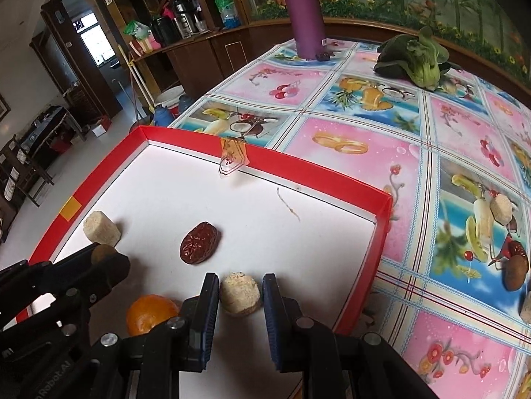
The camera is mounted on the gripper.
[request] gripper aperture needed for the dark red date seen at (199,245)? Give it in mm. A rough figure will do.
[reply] 20
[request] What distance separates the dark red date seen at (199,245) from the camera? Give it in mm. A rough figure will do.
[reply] 137
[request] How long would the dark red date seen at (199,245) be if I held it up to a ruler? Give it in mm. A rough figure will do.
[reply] 29
